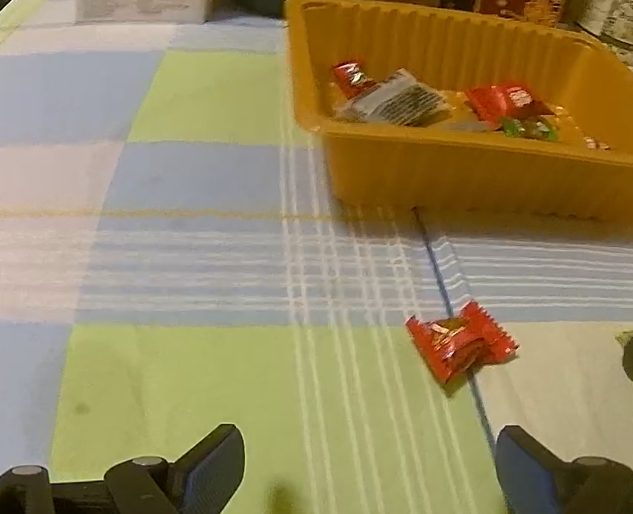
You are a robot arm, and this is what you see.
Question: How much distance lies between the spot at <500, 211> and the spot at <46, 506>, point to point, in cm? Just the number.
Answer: 29.4

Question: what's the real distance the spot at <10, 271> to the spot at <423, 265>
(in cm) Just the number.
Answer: 21.2

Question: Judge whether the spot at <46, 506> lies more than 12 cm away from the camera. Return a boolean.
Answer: false

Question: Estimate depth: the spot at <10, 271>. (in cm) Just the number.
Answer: 24.7

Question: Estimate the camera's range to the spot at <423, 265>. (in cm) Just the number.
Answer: 28.4

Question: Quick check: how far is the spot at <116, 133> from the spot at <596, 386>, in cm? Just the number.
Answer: 31.8

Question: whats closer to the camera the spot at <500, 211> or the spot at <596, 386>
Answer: spot at <596, 386>

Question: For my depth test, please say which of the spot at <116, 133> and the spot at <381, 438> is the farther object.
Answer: spot at <116, 133>

